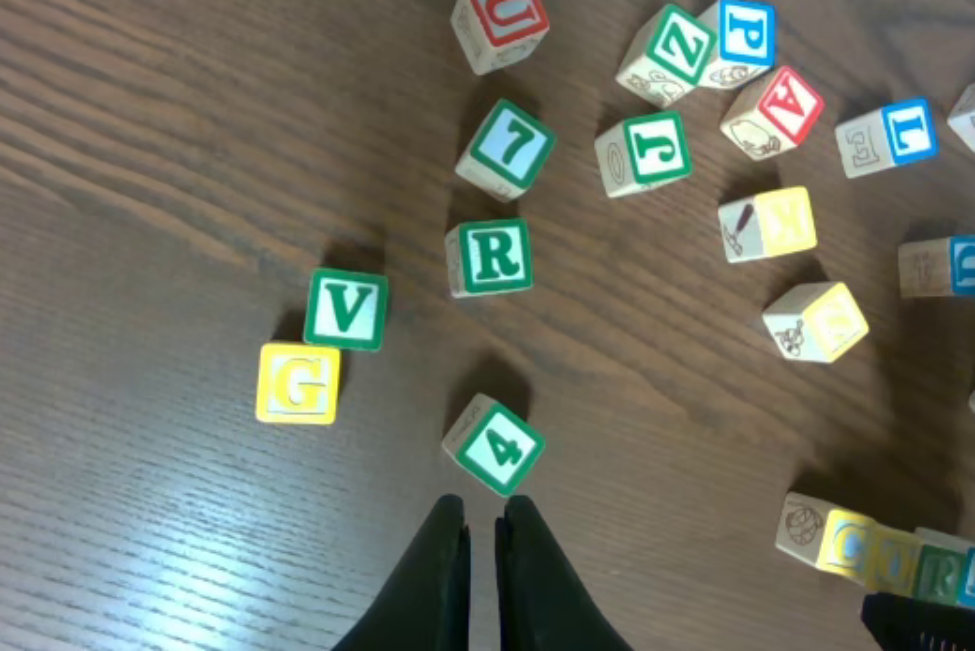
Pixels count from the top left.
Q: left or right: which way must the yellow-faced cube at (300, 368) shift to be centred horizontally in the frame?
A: right
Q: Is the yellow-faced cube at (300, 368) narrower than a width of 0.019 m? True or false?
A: false
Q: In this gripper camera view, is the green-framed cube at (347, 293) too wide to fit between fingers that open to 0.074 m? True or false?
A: false
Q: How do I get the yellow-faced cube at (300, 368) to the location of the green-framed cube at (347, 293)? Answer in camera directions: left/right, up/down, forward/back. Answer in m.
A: right: 0.017, up: 0.029 and forward: 0.005
